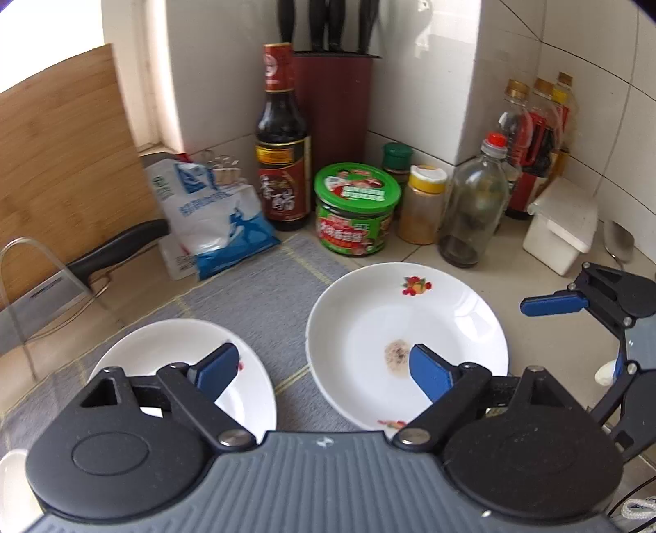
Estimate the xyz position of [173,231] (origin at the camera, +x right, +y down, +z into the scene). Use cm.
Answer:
(-18.1, -5.3, 33.5)

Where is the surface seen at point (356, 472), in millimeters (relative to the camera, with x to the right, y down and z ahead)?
(6, 37, 48)

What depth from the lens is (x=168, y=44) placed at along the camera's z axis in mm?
253

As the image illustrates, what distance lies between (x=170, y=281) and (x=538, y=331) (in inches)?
18.07

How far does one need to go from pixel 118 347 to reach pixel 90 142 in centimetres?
22.0

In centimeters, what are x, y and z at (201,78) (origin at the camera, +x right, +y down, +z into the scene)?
(-15.9, -25.4, 31.2)

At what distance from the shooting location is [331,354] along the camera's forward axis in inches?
10.58

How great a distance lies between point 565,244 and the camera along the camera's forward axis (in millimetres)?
335

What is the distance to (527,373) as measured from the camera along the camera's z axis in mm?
84

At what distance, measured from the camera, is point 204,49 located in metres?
0.289

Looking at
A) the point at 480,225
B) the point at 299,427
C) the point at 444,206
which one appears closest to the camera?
the point at 299,427

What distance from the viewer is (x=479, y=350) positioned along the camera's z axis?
260 millimetres

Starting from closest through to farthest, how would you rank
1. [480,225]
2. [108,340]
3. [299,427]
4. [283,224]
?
[299,427] < [108,340] < [480,225] < [283,224]

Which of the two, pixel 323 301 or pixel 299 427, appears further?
pixel 323 301

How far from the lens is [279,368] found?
271mm

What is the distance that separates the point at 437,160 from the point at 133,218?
389 mm

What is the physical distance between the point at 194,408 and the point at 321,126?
0.372 m

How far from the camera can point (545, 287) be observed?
35.1 centimetres

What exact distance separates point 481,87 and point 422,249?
23.5cm

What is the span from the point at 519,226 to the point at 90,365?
0.655 m

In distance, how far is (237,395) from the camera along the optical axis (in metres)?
0.241

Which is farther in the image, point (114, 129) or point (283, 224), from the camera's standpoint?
point (283, 224)
